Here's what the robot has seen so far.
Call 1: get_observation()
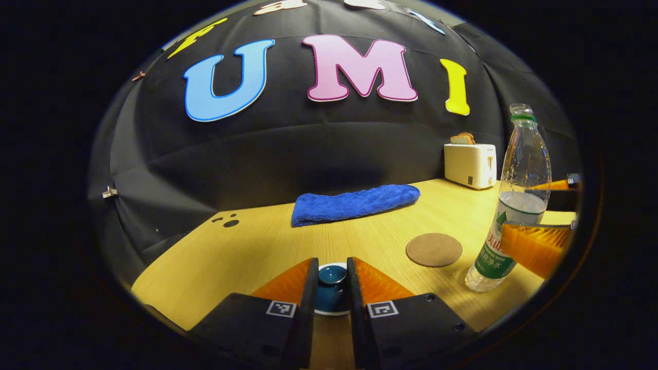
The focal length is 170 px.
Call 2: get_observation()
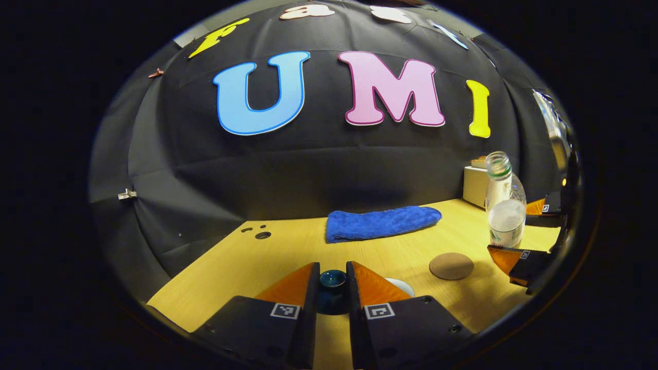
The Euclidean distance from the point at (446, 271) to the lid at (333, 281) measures 0.258m.
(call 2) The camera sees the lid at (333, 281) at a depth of 0.114m.
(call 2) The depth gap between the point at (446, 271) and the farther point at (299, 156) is 0.264m.
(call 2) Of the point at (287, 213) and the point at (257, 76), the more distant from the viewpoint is the point at (287, 213).
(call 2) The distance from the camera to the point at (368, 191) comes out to 0.532m.
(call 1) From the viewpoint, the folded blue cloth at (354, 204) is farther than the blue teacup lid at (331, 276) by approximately 0.322m.
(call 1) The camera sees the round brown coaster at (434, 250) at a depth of 0.210m.
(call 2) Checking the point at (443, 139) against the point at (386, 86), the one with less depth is the point at (386, 86).
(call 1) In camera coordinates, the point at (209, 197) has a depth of 0.486m.
